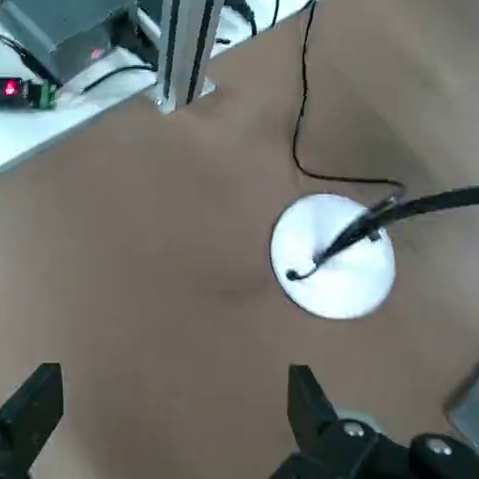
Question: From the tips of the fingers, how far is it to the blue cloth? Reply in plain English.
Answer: I can't answer that: there isn't a blue cloth in the photo.

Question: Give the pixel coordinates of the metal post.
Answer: (185,49)

